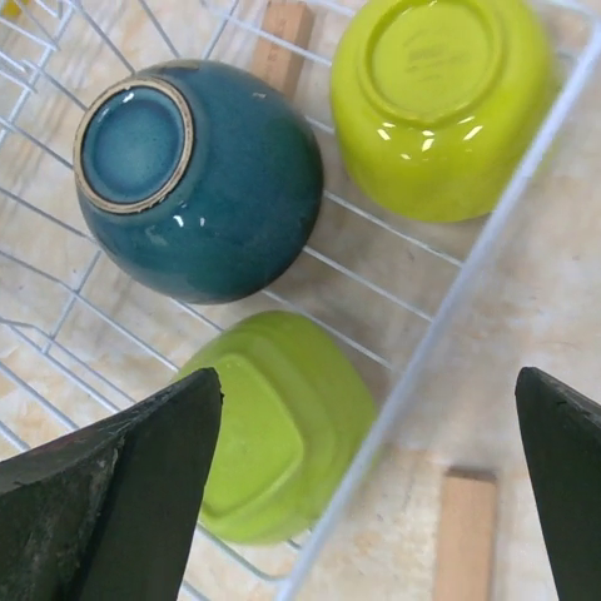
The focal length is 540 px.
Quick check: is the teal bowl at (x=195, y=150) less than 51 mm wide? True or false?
false
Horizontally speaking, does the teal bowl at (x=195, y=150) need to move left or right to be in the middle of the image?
right
